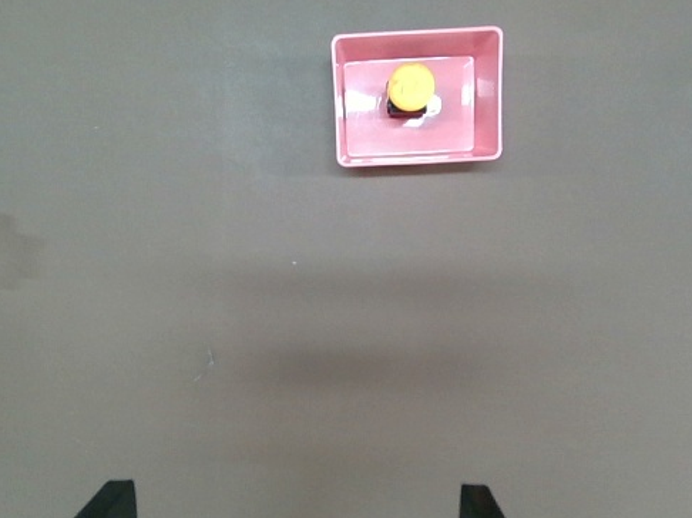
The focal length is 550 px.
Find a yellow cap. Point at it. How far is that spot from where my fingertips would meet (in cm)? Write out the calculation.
Where the fingertips would meet: pixel (303, 498), depth ≈ 16.4 cm
Yellow cap: pixel (410, 88), depth ≈ 45.7 cm
Forward = object depth − fingertip depth = 45.7 − 16.4 = 29.3 cm
Right of the fingertips ≈ 7.0 cm
Down from the fingertips ≈ -23.4 cm
Total distance = √(forward² + right² + down²) = √(29.3² + 7.0² + (-23.4)²) = 38.1 cm
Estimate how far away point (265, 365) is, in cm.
59.6
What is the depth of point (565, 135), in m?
0.543
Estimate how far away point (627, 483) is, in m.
0.618
